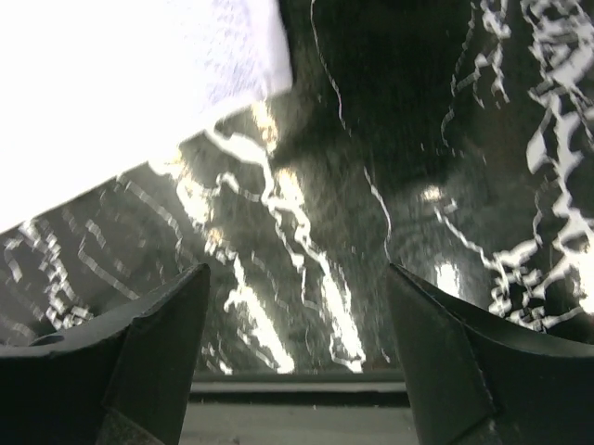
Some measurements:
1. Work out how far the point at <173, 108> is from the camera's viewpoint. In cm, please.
Close to 17.2 cm.
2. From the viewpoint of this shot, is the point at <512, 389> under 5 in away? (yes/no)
Yes.
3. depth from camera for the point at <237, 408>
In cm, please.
31.5 cm or so.
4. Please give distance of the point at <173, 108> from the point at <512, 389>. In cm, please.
About 16.9 cm.
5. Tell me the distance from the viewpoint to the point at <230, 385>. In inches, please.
The camera is 11.9 in from the point at <230, 385>.
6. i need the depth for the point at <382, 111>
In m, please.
It's about 0.153 m away.
